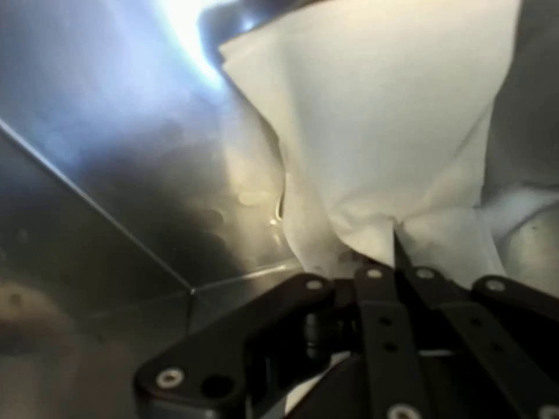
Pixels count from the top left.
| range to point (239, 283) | 7.9 inches |
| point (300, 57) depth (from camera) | 4.6 inches |
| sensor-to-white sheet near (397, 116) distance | 4.9 inches |
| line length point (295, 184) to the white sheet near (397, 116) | 1.5 inches |
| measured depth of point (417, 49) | 4.5 inches |
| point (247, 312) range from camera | 4.2 inches |
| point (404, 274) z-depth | 5.0 inches |
